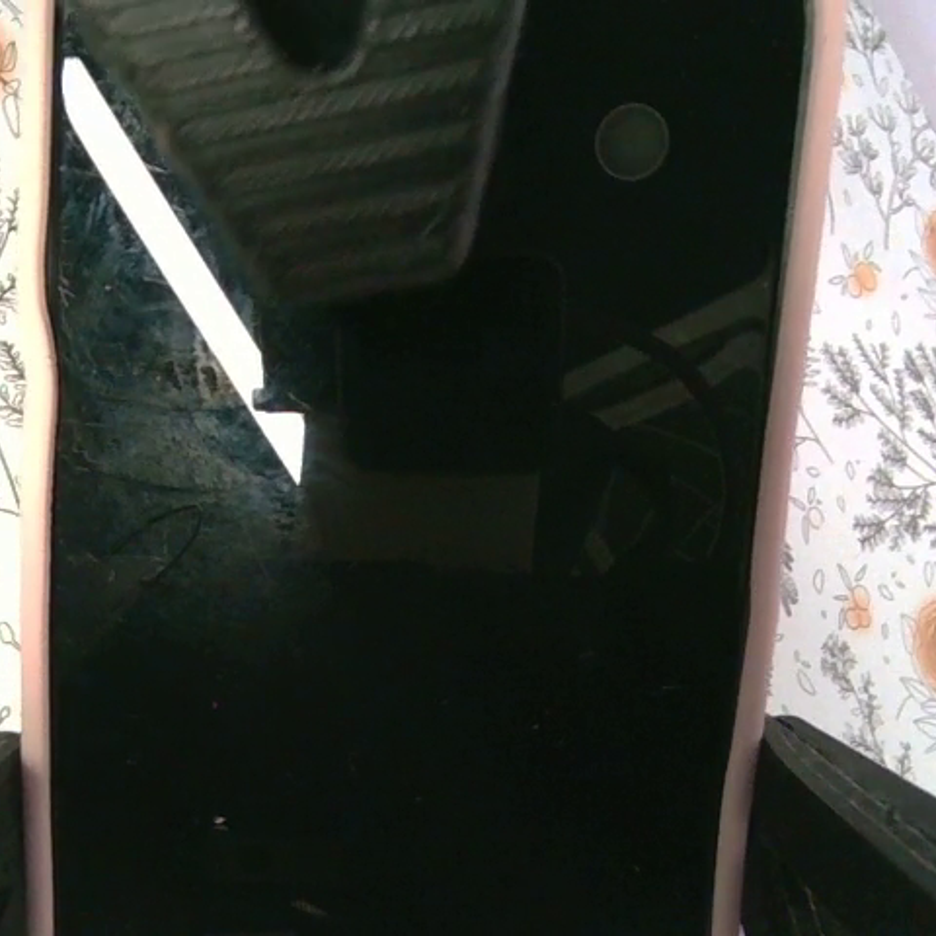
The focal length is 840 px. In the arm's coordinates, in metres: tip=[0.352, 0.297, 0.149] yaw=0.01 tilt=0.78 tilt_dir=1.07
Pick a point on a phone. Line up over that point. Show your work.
Phone: at (400, 580)
Spot straight below the gripper: (394, 773)
Error right in the image ~ -0.005 m
Error up in the image ~ 0.020 m
Image right, in the arm's axes = (cos(yaw), sin(yaw)) = (cos(0.01), sin(0.01)) = (1.000, 0.010)
Image up, in the arm's axes = (-sin(yaw), cos(yaw)) = (-0.010, 1.000)
Move = error right * image right + error up * image up = -0.005 * (1.000, 0.010) + 0.020 * (-0.010, 1.000) = (-0.005, 0.020) m
New position = tip + move = (0.352, 0.297) + (-0.005, 0.020) = (0.347, 0.317) m
Length of the move = sqrt((-0.005)**2 + 0.020**2) = 0.021 m
Already lined up (within 0.02 m)? 0.021 >= 0.02, so no
